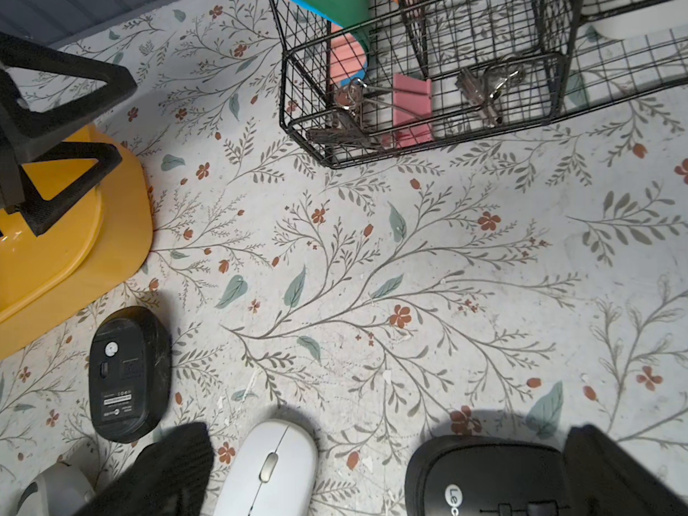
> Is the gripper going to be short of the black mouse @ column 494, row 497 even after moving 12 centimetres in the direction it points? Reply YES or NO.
NO
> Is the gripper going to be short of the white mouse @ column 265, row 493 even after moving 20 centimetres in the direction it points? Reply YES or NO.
NO
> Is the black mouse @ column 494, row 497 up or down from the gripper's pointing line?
down
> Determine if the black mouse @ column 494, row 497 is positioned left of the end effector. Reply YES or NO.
NO
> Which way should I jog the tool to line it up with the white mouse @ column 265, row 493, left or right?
left
